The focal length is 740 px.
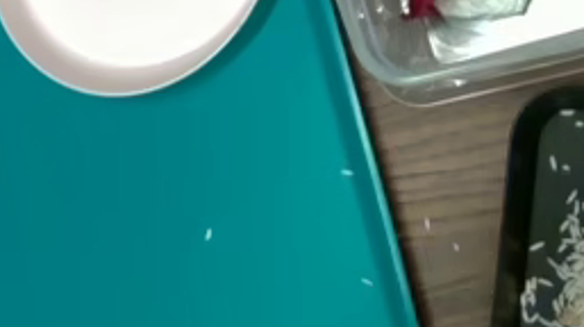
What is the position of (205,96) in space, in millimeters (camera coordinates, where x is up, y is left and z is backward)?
(37, 47, -396)

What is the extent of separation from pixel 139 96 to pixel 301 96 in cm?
9.6

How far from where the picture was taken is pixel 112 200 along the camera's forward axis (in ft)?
1.374

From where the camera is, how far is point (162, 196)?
0.408 metres

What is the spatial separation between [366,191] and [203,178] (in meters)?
0.090

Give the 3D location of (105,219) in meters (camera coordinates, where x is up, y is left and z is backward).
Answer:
(-0.031, 0.107, -0.421)

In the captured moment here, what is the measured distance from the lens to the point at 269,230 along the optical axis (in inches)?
15.25

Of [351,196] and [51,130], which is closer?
[351,196]

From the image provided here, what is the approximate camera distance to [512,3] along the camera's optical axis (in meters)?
0.325

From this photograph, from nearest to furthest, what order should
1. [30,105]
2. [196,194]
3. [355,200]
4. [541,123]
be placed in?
[541,123], [355,200], [196,194], [30,105]

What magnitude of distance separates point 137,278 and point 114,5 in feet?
0.505

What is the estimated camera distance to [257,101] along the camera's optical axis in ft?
1.266

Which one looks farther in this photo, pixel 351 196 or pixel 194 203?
pixel 194 203

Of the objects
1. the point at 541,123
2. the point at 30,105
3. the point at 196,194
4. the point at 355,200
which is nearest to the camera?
the point at 541,123

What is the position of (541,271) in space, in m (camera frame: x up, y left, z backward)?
(-0.047, -0.111, -0.344)

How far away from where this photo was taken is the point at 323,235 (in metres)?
0.377

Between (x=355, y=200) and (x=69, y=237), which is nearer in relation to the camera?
(x=355, y=200)

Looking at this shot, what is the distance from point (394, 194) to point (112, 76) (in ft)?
0.554

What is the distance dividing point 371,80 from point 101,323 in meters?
0.206

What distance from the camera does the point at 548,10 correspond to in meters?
0.328

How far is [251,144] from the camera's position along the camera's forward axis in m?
0.389

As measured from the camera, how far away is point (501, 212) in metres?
0.350

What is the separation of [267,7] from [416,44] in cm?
9.4
